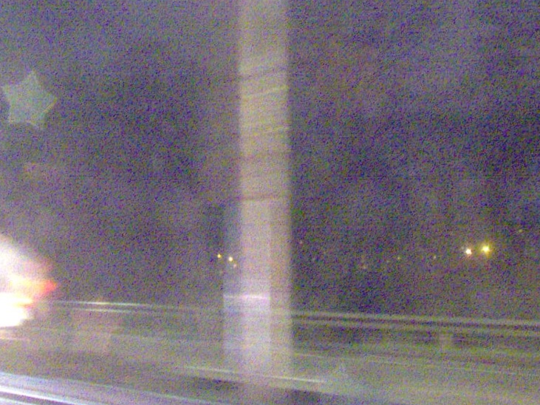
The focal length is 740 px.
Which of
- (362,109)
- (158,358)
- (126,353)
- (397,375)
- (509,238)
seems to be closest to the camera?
(397,375)

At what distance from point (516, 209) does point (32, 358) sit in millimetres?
13286

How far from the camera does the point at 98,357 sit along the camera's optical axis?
557 inches

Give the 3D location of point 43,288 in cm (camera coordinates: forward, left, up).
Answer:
(1207, 376, -139)

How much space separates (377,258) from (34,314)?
454 inches

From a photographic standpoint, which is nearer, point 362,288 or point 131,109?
point 362,288

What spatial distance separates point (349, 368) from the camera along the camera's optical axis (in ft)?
42.3

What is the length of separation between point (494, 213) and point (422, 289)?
113 inches

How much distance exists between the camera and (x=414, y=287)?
18714 millimetres

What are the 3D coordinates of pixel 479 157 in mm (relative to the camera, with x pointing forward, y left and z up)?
(19613, -5469, 1134)

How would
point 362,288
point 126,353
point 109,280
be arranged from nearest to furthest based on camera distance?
1. point 126,353
2. point 362,288
3. point 109,280

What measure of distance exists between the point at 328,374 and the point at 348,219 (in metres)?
9.12

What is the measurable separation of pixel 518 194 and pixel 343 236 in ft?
15.0

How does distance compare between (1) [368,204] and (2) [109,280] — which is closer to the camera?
(1) [368,204]

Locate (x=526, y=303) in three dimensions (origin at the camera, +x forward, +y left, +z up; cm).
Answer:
(1757, -607, -233)

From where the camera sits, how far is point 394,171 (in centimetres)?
4018

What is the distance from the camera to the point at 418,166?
39720mm

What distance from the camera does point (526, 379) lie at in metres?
11.5

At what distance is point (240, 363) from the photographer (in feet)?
42.9

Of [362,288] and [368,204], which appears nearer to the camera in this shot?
[368,204]

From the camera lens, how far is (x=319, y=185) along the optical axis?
19672 mm

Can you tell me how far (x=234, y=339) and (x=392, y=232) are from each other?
5487 mm

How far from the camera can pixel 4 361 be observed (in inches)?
444
